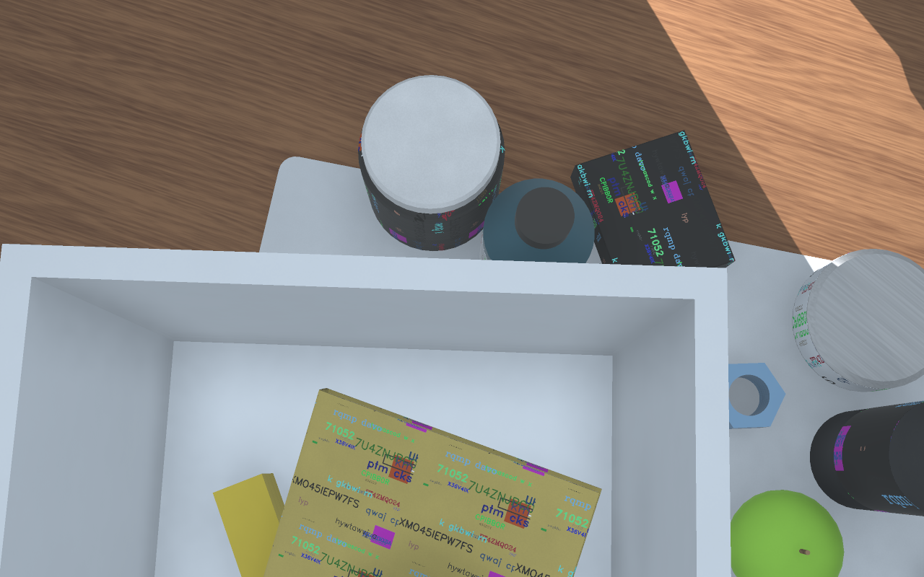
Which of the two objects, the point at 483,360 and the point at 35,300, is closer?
the point at 35,300

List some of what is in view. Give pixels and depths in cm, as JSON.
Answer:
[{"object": "bottle", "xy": [538, 224], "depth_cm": 51.9}, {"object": "box", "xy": [652, 206], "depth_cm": 62.3}]

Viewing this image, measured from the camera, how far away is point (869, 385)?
0.601m

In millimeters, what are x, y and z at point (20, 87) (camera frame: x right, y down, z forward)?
(-288, -131, 663)

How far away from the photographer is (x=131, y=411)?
55.3cm

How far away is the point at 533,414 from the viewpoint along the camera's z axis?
62.5cm

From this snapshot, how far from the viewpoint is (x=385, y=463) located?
535mm

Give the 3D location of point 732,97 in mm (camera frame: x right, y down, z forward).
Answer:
(178, -125, 667)

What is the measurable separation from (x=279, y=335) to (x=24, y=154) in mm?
223

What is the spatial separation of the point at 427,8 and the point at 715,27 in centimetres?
19.2

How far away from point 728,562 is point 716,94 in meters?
0.361

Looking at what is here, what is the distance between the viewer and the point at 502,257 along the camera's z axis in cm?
54.8

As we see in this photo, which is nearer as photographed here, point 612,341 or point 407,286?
point 407,286

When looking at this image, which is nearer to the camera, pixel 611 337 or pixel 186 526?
pixel 611 337

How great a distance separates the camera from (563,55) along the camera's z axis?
671mm

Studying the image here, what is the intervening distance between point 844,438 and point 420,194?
27.7 cm

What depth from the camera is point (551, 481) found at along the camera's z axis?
1.680 ft

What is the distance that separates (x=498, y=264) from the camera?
1.378 ft
